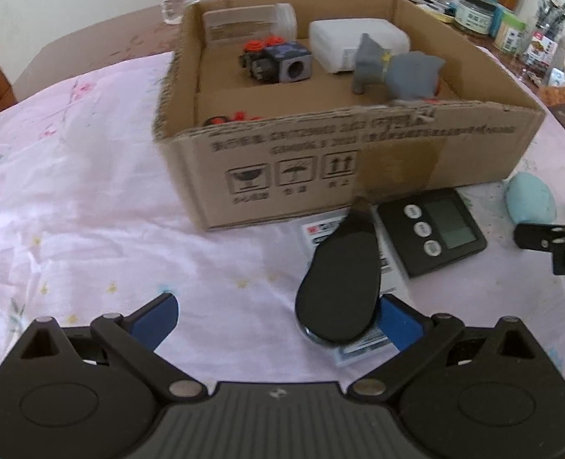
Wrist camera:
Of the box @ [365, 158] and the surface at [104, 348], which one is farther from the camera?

The box @ [365, 158] is deeper.

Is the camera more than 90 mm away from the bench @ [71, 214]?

Yes

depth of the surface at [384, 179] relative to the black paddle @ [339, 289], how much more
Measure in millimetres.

Looks like 30 mm.

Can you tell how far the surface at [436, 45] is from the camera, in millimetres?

Close to 254 mm.

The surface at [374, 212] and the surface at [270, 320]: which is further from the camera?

The surface at [374, 212] is the more distant one.

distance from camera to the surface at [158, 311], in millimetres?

Close to 114 mm.

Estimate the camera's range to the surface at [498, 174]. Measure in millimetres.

Looks like 200 mm.

